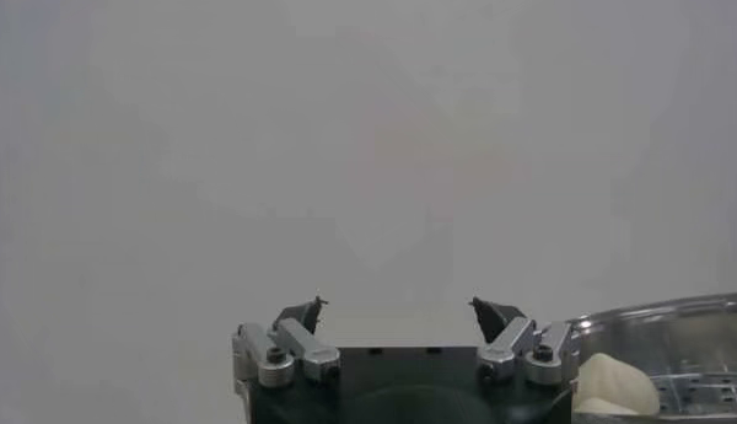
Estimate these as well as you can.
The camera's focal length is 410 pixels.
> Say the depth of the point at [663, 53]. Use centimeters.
59.4 cm
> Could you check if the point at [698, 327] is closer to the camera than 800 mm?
Yes
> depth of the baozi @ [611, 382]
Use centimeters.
36.8 cm
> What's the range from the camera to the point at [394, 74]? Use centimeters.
54.8 cm
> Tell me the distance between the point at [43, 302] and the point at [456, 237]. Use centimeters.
52.5 cm
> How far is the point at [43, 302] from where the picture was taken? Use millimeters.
491 mm
